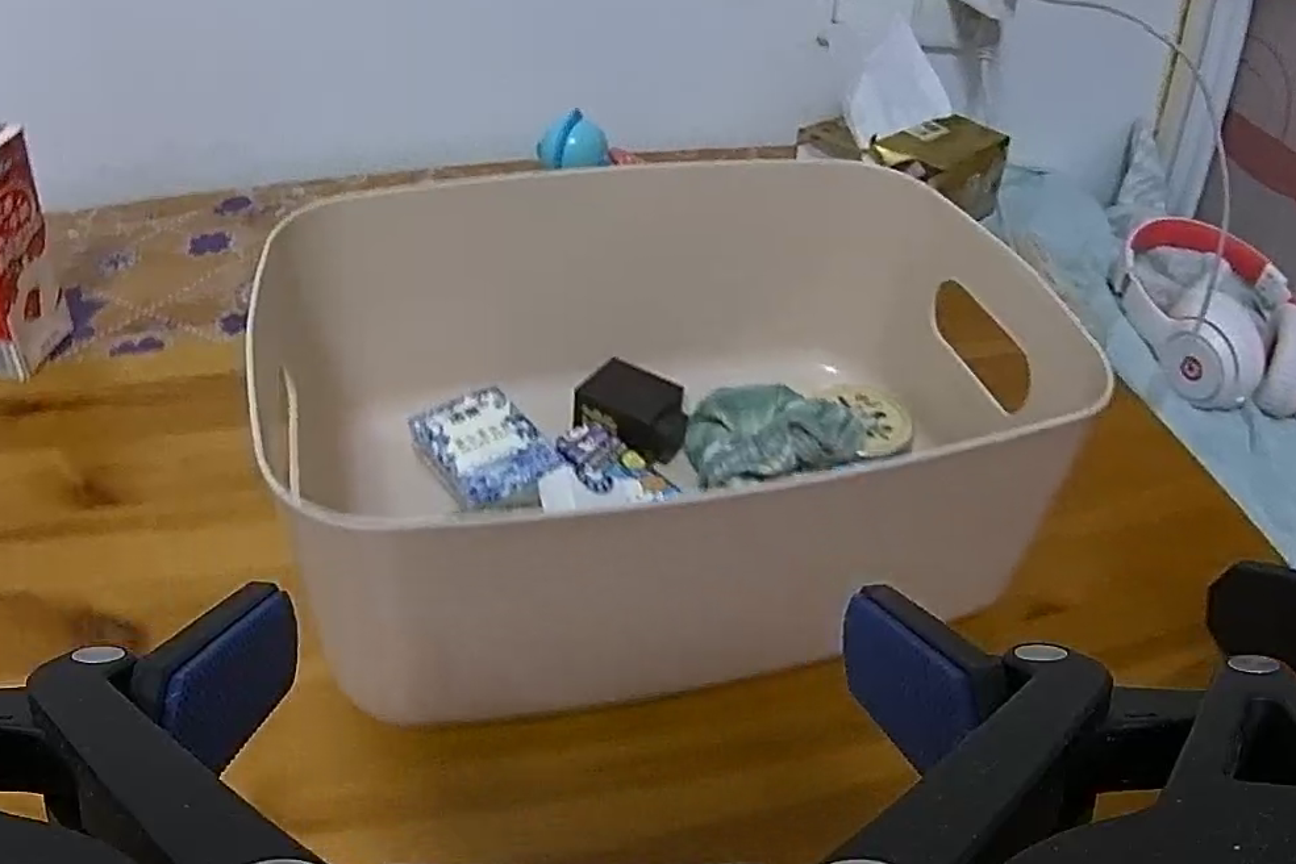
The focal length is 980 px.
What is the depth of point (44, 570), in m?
0.377
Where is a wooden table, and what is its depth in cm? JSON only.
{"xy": [23, 478], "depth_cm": 42.2}
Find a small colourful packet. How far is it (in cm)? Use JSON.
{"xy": [604, 471], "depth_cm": 40.1}
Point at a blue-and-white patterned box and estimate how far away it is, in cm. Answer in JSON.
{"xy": [479, 441], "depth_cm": 41.9}
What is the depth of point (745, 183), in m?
0.441
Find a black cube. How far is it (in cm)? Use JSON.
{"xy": [630, 405], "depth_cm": 42.7}
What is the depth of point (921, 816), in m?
0.069
